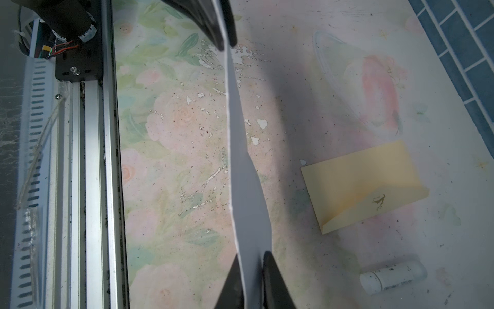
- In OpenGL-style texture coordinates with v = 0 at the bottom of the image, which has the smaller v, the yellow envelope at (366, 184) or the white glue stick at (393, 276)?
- the white glue stick
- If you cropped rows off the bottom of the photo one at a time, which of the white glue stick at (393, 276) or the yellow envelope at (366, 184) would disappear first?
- the white glue stick
